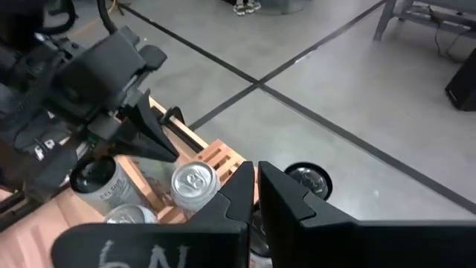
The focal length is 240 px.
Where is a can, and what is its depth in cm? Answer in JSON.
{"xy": [195, 182], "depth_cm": 30.8}
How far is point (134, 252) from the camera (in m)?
0.037
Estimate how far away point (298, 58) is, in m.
2.426
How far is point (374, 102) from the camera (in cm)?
194.4
